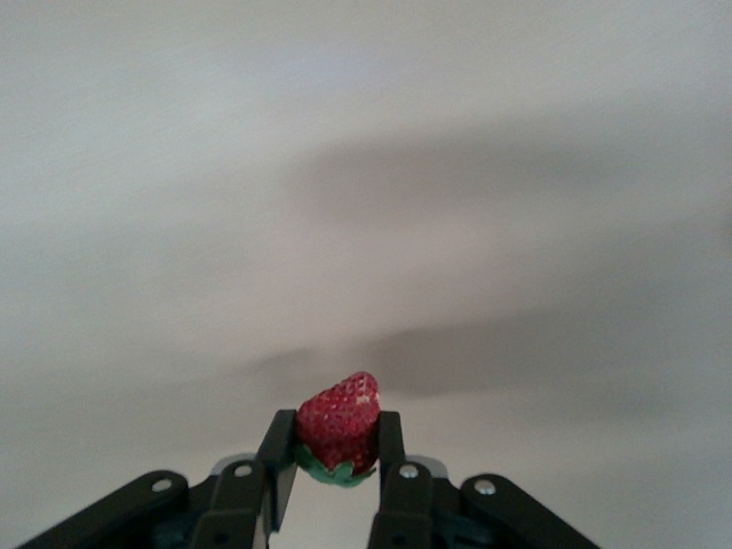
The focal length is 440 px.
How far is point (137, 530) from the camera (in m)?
0.097
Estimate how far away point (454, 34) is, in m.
0.168
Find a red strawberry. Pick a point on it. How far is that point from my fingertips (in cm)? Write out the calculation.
Where the fingertips would meet: at (339, 437), depth: about 16.4 cm
Red strawberry: at (336, 428), depth: about 13.8 cm
Ahead = object depth - fingertip depth = 13.8 - 16.4 = -2.6 cm
Right of the fingertips: about 0.1 cm
Down from the fingertips: about -1.2 cm
Total distance = sqrt(ahead^2 + right^2 + down^2) = sqrt((-2.6)^2 + 0.1^2 + (-1.2)^2) = 2.9 cm
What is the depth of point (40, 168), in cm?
17.9
